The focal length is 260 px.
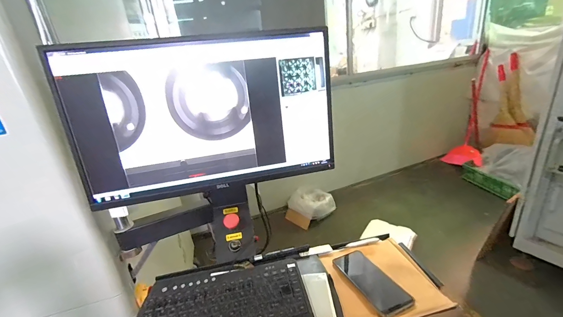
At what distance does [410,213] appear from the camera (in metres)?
2.158

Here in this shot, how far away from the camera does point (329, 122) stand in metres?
0.615

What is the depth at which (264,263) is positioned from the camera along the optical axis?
599mm

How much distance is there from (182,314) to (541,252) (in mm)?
1743

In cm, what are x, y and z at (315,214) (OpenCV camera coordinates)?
(26.3, 43.5, 203.2)

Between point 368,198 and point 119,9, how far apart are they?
2.134 meters

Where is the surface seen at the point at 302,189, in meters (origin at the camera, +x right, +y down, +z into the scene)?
(0.175, 0.260, 2.188)

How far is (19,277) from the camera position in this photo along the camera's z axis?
72.5 centimetres

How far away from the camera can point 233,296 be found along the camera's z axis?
0.518 meters

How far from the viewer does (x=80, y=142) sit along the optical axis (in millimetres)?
512

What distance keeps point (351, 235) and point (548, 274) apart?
1132 millimetres

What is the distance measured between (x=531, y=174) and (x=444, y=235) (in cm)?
90.1

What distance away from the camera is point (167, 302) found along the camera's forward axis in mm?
523

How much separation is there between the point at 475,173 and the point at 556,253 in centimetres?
92.7

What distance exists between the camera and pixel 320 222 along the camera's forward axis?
2.100m

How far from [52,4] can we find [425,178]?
2642mm

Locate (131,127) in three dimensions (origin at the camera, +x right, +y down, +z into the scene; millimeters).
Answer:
(-305, -63, 529)

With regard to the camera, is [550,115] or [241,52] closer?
[241,52]

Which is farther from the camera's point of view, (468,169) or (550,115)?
(468,169)

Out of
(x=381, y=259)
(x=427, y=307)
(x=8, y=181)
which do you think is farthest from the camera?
(x=8, y=181)

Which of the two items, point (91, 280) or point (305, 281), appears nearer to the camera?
point (305, 281)

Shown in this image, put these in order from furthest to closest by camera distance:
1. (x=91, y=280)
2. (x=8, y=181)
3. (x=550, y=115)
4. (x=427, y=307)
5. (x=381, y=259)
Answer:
(x=550, y=115) > (x=91, y=280) > (x=8, y=181) > (x=381, y=259) > (x=427, y=307)

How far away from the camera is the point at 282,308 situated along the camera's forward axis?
485 mm
